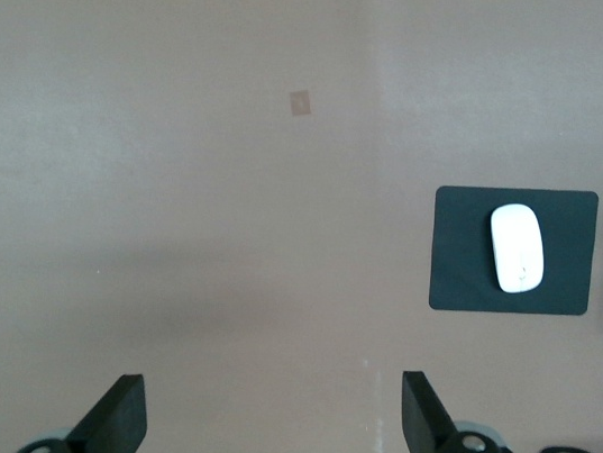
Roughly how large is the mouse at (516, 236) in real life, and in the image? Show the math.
Physical span ≈ 11.2 cm
Edge pixels: (512, 203), (523, 291)
Apparent span = √((523 - 512)² + (291 - 203)²) = 89 px
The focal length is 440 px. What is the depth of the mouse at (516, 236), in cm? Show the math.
Distance from the camera = focal length · physical span / apparent span = 440 · 11.2 / 89 = 55.4 cm
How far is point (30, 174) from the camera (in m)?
0.569
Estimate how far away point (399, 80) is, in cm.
54.3
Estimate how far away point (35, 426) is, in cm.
60.7
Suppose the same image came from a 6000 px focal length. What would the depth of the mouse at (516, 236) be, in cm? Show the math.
Distance from the camera = focal length · physical span / apparent span = 6000 · 11.2 / 89 = 755.1 cm
